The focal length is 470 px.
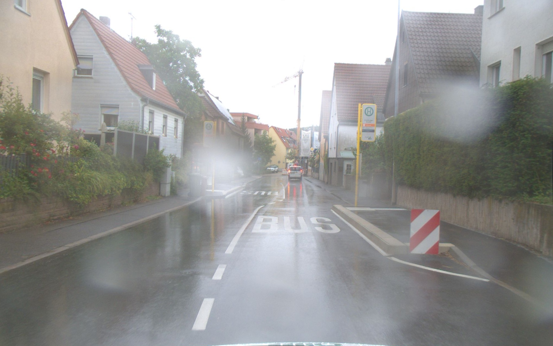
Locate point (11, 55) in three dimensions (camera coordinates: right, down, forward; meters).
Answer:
(-7.43, -3.02, 12.81)

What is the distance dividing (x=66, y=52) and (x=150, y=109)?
10.3m

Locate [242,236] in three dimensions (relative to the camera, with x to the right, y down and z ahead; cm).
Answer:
(-90, 144, 1069)

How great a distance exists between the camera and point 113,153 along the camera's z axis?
54.7 feet

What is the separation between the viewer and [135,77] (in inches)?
1029

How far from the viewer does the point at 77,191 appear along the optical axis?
12.4 meters

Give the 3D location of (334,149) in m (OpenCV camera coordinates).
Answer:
(4.86, -1.78, 42.08)

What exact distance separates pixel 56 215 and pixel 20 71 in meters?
4.60

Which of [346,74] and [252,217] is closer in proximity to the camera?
[252,217]

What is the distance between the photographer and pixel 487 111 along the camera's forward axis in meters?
10.1

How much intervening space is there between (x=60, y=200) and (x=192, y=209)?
1088cm

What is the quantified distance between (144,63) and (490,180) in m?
26.4

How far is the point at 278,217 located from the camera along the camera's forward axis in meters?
14.7

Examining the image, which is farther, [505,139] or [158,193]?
[158,193]

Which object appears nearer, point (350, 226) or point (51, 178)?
point (350, 226)

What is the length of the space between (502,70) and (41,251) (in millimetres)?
13716

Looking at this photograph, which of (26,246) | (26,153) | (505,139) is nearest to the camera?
(26,246)

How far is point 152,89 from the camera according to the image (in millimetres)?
29102

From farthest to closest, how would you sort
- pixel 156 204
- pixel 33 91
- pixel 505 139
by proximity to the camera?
pixel 156 204 > pixel 33 91 > pixel 505 139

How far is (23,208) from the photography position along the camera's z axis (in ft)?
33.2

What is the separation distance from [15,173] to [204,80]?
29321 millimetres

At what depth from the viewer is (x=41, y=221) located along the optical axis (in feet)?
35.5

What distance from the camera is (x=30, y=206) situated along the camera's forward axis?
10.2 meters
